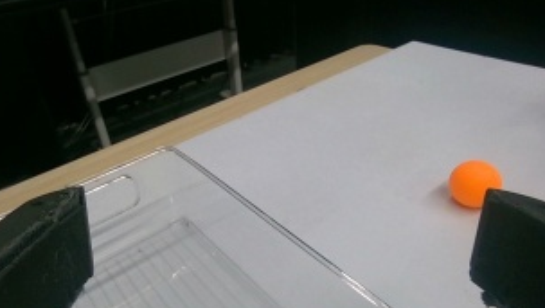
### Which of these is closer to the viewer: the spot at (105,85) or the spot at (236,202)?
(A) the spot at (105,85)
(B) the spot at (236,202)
B

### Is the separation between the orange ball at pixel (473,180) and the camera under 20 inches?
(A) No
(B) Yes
B

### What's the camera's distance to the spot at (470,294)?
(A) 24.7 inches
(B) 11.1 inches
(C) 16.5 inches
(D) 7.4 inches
B

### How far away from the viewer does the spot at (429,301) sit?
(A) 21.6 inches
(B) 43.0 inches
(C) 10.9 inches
C

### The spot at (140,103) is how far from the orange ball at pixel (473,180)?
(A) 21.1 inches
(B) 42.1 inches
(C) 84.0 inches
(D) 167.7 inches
C

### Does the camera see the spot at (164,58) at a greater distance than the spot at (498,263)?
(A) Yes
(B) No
A

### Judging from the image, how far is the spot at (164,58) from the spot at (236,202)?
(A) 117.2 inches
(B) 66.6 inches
B

